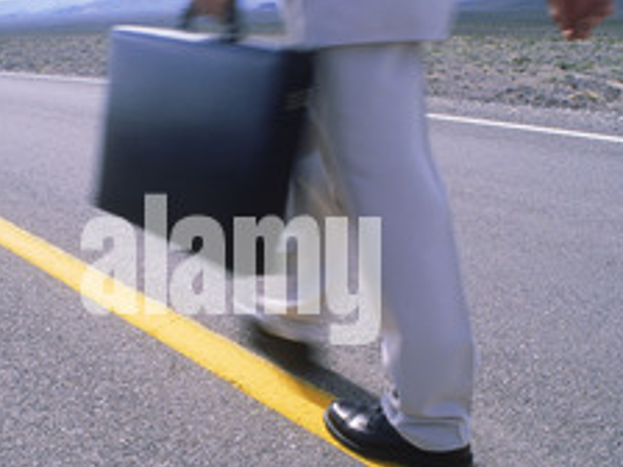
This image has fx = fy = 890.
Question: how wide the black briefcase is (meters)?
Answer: 0.37m

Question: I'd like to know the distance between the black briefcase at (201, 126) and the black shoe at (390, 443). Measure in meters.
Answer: 0.70m

